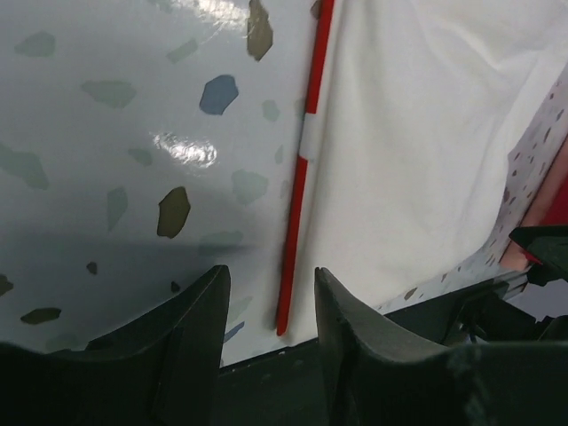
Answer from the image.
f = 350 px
Decreasing the gripper's distance from the fabric @ x=438, y=84 requires a lateral move to the right.
Since the red strip @ x=322, y=35 won't move, the fabric @ x=438, y=84 must go to the left in the image to meet it.
the depth move for the red strip @ x=322, y=35 to reach the fabric @ x=438, y=84, relative to the camera, is farther
